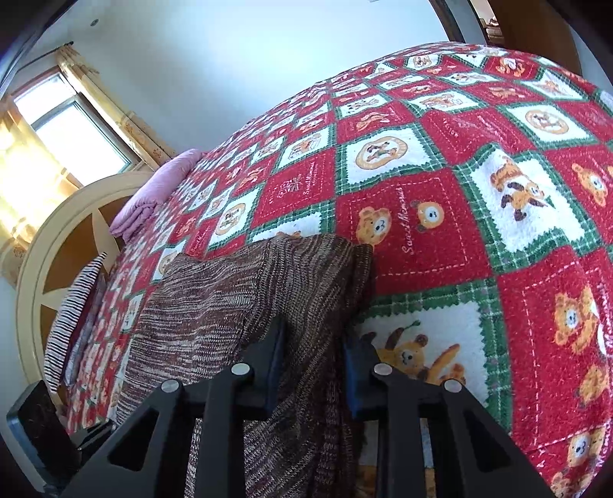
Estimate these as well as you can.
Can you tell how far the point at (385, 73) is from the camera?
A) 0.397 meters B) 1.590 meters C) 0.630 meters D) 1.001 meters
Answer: A) 0.397 meters
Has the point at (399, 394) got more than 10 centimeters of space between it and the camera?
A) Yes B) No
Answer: B) No
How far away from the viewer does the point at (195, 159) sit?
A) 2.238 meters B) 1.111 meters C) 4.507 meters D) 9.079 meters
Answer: B) 1.111 meters
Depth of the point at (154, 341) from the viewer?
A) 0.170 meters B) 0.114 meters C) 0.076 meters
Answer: A) 0.170 meters
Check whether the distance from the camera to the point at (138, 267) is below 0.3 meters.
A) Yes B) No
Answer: B) No
